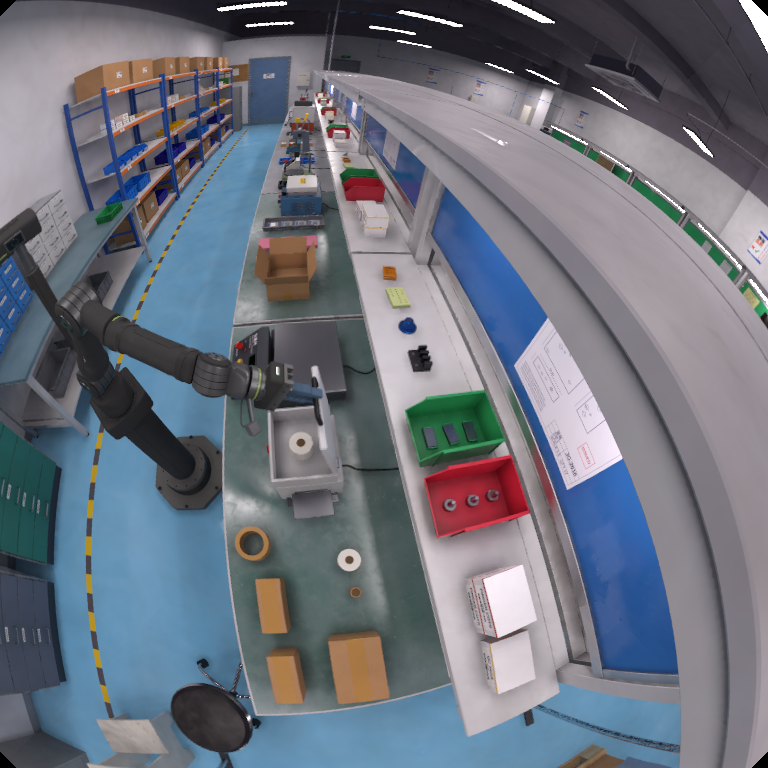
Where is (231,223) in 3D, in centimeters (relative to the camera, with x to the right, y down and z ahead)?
(-177.5, -186.8, 311.5)

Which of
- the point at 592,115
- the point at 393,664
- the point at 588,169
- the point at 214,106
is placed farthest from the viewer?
the point at 592,115

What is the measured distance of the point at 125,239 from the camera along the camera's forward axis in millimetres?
2496

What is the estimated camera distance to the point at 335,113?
3.005m

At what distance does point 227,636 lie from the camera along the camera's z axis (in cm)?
113.9

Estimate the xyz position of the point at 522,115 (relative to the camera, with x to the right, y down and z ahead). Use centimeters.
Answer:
(536.8, -1040.6, 849.8)

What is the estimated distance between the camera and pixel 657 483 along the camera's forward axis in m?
0.118

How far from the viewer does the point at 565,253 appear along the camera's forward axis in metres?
0.162

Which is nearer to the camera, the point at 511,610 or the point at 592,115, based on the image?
the point at 511,610

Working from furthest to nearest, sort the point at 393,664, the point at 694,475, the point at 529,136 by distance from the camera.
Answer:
1. the point at 393,664
2. the point at 529,136
3. the point at 694,475

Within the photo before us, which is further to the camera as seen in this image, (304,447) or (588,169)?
(304,447)

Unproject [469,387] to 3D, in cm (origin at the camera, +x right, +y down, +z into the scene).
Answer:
(23.5, 1.0, 85.9)

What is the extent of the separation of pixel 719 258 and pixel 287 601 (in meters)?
6.621

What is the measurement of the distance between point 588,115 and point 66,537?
45.569 ft

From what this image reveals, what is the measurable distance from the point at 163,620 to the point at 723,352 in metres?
2.139

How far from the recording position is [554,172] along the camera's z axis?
0.280m

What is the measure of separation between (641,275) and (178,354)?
65.1 centimetres

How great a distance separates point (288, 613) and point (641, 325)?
1010 mm

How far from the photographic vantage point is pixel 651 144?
15.275 ft

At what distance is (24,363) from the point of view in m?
0.957

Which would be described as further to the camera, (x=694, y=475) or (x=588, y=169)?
(x=588, y=169)

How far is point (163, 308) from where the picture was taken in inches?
88.98

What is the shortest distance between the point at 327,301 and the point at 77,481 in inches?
80.40
